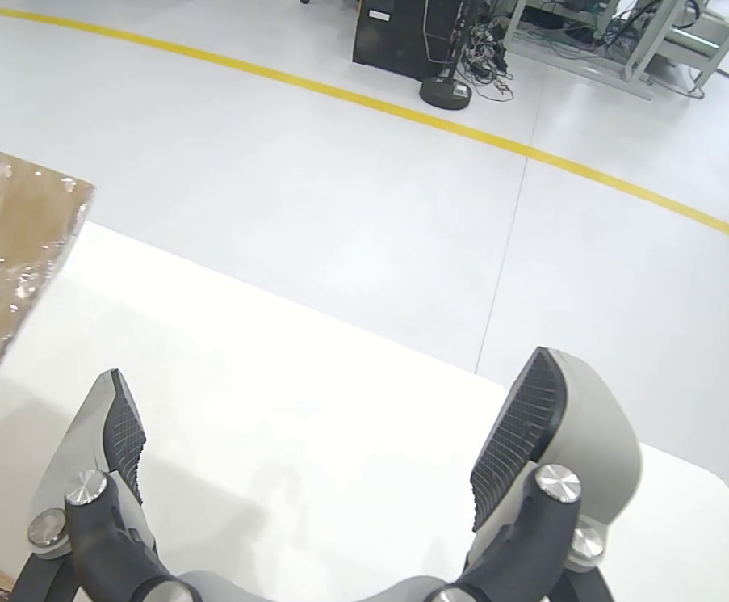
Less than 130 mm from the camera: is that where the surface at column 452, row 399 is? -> no
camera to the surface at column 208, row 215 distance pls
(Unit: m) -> 1.30 m
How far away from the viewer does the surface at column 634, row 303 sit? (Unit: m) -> 1.37 m
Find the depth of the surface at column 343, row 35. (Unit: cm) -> 237 cm
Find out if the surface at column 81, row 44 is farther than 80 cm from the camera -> yes
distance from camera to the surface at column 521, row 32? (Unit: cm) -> 275 cm
